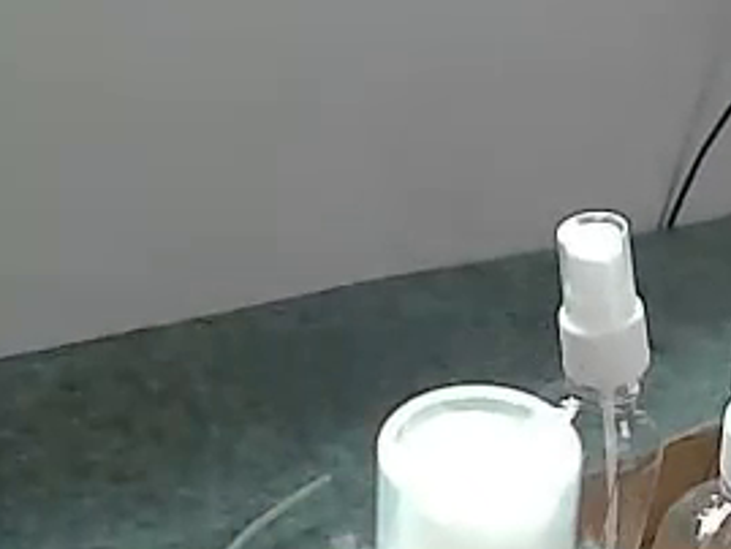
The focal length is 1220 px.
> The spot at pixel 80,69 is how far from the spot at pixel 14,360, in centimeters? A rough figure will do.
12 centimeters
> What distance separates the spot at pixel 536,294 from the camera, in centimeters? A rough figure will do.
61 centimeters
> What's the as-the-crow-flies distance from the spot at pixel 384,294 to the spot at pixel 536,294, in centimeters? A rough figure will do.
8 centimeters
